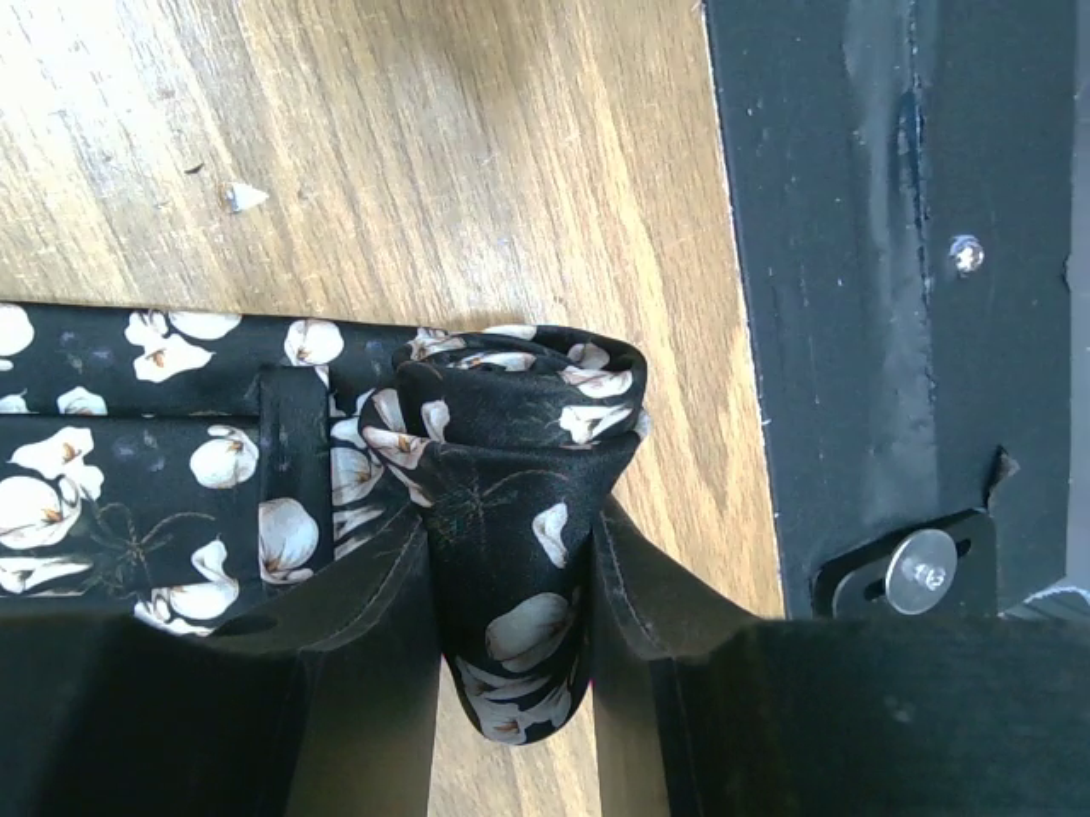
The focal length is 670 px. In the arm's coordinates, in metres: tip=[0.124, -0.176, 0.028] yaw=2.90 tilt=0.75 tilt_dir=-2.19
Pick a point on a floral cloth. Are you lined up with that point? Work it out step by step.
Floral cloth: pixel (195, 458)
Spot straight below the gripper: (501, 480)
Offset right in the image ~ -0.065 m
Offset up in the image ~ 0.016 m
Image right, in the arm's axes = (cos(yaw), sin(yaw)) = (cos(2.90), sin(2.90)) = (-0.971, 0.239)
Image up, in the arm's axes = (-sin(yaw), cos(yaw)) = (-0.239, -0.971)
Move = offset right * image right + offset up * image up = -0.065 * (-0.971, 0.239) + 0.016 * (-0.239, -0.971) = (0.059, -0.031) m
Target = tip + move = (0.124, -0.176) + (0.059, -0.031) = (0.183, -0.207) m
Distance to move = sqrt(0.059**2 + (-0.031)**2) = 0.067 m
Lined up (within 0.02 m)? 0.067 >= 0.02, so no
